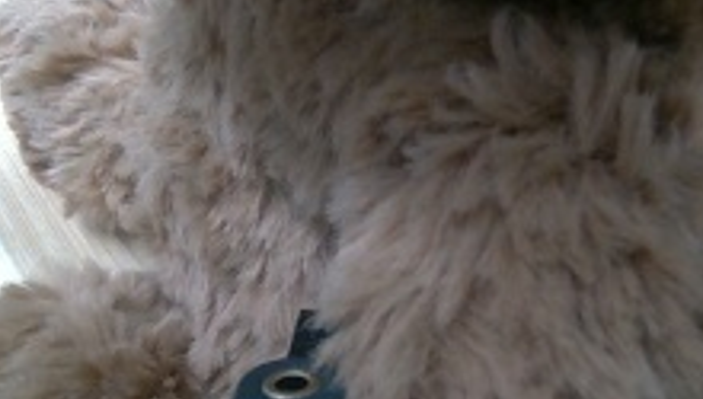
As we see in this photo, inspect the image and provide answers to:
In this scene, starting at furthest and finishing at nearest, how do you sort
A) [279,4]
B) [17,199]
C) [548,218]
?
[17,199], [279,4], [548,218]

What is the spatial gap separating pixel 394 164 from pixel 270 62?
25 millimetres

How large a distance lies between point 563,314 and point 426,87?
0.03m

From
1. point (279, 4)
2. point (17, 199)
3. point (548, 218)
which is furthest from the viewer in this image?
point (17, 199)

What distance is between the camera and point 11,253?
0.21 meters

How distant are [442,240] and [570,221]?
0.01 meters

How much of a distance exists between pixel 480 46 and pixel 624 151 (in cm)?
2.0

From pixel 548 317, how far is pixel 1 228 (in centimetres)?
19.6

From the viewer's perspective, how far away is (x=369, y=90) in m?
0.08

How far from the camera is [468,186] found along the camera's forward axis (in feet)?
0.24

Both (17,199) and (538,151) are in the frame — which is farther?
(17,199)

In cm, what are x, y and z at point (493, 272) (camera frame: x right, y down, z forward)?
(1.4, 0.7, 6.8)

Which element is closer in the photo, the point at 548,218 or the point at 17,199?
the point at 548,218

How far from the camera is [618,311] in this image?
0.06m

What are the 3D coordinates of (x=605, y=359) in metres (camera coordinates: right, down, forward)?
(0.024, 0.015, 0.063)

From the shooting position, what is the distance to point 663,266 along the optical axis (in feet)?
0.22

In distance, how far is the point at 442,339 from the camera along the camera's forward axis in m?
0.07

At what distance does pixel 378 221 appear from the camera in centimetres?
7.5

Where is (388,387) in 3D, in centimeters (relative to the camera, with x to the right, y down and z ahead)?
(0.4, 1.8, 6.7)

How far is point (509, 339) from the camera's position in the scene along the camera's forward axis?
0.07 m

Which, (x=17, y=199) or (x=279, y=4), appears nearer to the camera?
(x=279, y=4)

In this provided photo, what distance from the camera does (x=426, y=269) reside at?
70mm

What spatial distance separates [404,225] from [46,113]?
0.17 meters
